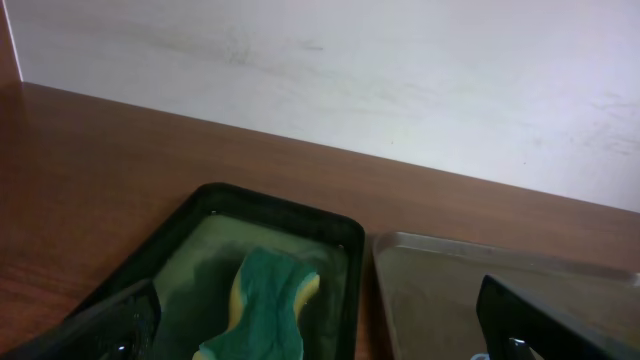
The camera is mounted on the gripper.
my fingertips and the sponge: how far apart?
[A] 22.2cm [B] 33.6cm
A
